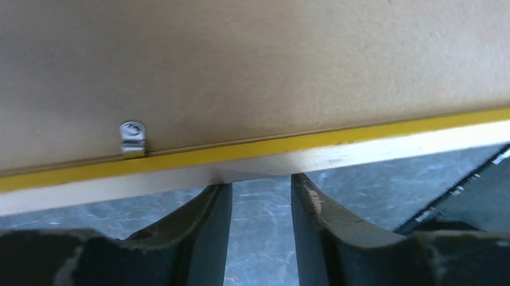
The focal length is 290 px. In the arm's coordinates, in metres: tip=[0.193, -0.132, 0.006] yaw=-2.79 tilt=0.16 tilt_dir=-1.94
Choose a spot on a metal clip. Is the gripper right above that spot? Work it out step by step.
Metal clip: at (133, 134)
Going straight down, the gripper lands at: (260, 173)
Gap right in the image ≈ -0.052 m
Gap up in the image ≈ 0.035 m
Image right, in the arm's axes = (cos(yaw), sin(yaw)) = (cos(-2.79), sin(-2.79)) = (-0.939, -0.344)
Image up, in the arm's axes = (-sin(yaw), cos(yaw)) = (0.344, -0.939)
Move = gap right × image right + gap up × image up = -0.052 × (-0.939, -0.344) + 0.035 × (0.344, -0.939) = (0.061, -0.015) m
Goal = tip + move = (0.193, -0.132) + (0.061, -0.015) = (0.254, -0.147) m
Length of the move = √(0.061² + (-0.015)²) = 0.063 m
Lined up (within 0.02 m)? 0.063 ≥ 0.02, so no
